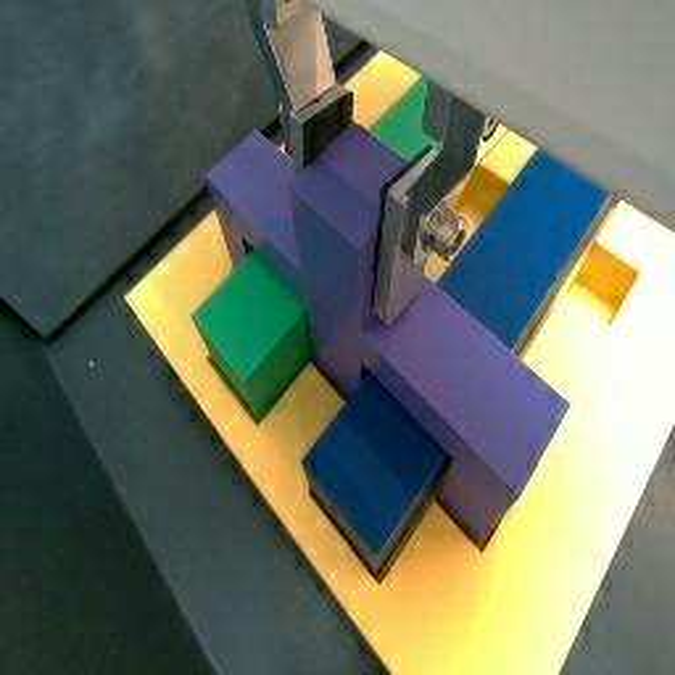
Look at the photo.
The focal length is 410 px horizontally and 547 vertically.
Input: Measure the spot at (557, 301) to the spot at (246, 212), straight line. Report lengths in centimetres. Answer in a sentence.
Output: The distance separating the spot at (557, 301) and the spot at (246, 212) is roughly 14.9 centimetres.
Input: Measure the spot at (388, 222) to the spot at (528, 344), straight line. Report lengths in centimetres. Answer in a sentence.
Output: The distance separating the spot at (388, 222) and the spot at (528, 344) is roughly 11.0 centimetres.
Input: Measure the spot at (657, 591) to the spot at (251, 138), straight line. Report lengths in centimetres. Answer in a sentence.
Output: The distance separating the spot at (657, 591) and the spot at (251, 138) is roughly 24.8 centimetres.
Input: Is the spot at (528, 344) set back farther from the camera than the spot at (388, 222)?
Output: yes
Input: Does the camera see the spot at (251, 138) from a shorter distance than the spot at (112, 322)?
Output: yes
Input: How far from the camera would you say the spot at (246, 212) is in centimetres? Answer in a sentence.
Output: The image puts the spot at (246, 212) at a depth of 17.5 centimetres.
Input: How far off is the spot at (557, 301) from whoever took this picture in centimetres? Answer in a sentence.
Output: Looking through the camera, the spot at (557, 301) is about 19.8 centimetres away.
